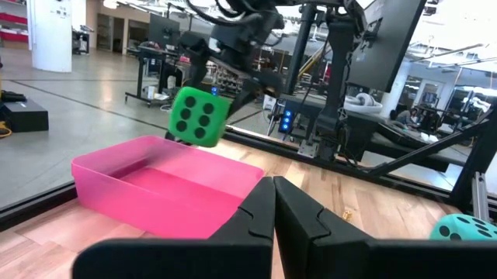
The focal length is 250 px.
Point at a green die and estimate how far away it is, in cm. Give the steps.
Location: (197, 119)
Endpoints: (172, 109), (224, 126)
Size in pixels = √((224 − 172)² + (126 − 109)²) = 55 px
Actual size ≈ 8.2 cm
Depth = focal length × actual size ÷ size in pixels = 250 × 8.2 ÷ 55 = 37.3 cm
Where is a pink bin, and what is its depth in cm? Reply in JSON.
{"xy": [169, 188], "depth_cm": 46.1}
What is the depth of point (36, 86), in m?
4.03
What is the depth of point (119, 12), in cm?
502.7
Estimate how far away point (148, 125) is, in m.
3.46
